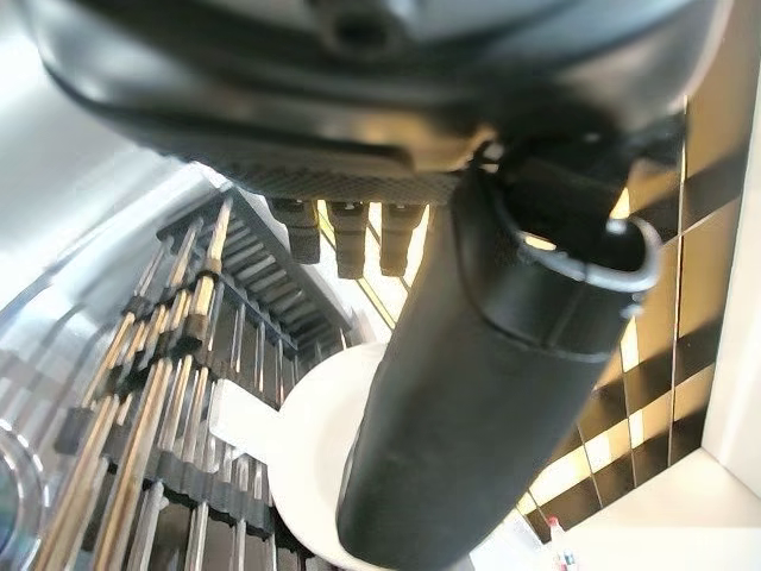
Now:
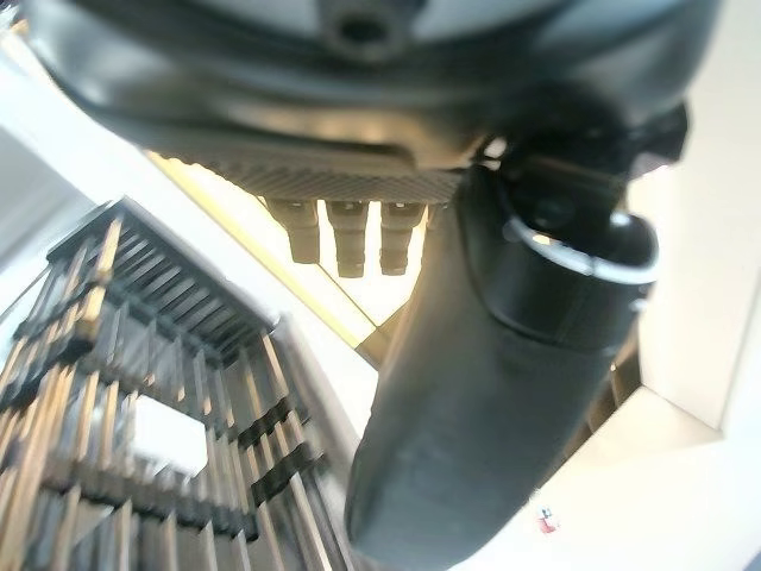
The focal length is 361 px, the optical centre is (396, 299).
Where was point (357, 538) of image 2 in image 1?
on the gripper
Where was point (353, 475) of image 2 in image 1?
on the gripper
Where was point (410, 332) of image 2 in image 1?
on the gripper
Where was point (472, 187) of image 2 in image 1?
on the gripper
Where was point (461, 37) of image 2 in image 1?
on the gripper
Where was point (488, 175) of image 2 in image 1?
on the gripper
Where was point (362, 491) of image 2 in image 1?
on the gripper
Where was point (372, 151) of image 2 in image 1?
on the gripper
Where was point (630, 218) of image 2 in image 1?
on the gripper
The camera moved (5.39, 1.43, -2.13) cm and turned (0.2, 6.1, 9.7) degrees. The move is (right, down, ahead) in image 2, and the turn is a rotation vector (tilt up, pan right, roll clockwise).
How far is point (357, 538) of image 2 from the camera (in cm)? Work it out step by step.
Same point in image 1: it moves with the camera, so can't triangulate
Depth: about 9.6 cm
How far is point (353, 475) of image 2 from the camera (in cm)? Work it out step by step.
Same point in image 1: it moves with the camera, so can't triangulate
Depth: about 8.8 cm
